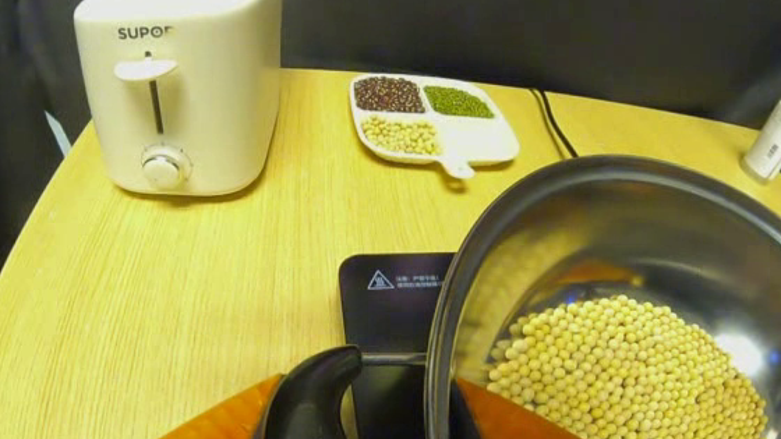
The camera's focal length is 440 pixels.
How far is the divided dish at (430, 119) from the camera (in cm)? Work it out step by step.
Physical size ≈ 17.1 cm
Opposite edges: (350, 100), (519, 147)
Size in the image = √((519 - 350)² + (147 - 100)²) = 175 px
Depth = focal length × physical size / size in the image = 440 × 17.1 / 175 = 43.0 cm
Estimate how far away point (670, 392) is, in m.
0.165
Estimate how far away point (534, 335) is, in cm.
18.9
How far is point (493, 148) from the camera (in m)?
0.397
